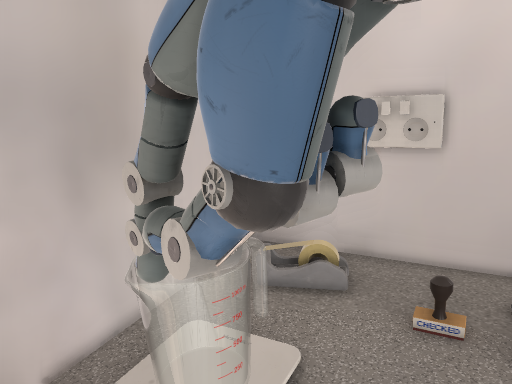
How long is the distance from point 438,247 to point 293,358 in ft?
1.227

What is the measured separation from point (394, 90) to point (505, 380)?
44.3 centimetres

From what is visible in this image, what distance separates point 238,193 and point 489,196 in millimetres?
627

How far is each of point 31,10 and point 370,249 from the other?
641 mm

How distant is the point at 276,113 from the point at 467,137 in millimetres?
607

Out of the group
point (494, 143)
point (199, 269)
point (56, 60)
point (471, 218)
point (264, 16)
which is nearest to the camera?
point (264, 16)

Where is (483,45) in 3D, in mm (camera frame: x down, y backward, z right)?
(-217, -591, 338)

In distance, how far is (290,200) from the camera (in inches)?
5.64

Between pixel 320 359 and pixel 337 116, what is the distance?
0.381 m

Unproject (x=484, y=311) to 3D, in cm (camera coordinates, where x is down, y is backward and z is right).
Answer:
(16.8, -56.1, 32.2)

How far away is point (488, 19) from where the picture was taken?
0.580 meters

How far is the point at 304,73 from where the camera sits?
12.1cm

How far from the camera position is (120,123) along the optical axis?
54.9 cm

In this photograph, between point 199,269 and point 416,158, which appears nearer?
point 199,269

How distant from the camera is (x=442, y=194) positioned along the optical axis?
0.670 m

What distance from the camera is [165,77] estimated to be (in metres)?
0.180

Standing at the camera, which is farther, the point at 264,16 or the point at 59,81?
the point at 59,81

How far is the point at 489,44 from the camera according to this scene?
587 mm

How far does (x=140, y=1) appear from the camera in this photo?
0.565 m

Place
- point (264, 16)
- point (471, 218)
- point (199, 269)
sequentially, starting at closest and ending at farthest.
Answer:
point (264, 16) → point (199, 269) → point (471, 218)

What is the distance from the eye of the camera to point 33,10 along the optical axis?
1.420 ft

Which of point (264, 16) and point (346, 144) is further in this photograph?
point (346, 144)

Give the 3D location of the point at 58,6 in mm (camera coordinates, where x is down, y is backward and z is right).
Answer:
(-213, -458, -227)
